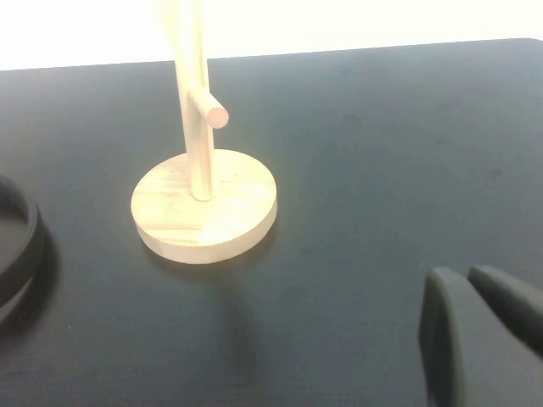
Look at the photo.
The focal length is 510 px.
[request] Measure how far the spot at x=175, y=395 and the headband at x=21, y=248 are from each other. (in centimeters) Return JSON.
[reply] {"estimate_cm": 15.7}
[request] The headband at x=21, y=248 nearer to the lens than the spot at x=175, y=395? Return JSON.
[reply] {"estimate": false}
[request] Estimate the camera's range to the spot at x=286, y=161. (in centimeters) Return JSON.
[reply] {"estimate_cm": 47.2}
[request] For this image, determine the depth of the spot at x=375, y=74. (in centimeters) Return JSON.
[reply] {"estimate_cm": 59.0}
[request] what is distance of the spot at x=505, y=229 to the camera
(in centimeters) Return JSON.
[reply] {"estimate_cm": 39.4}
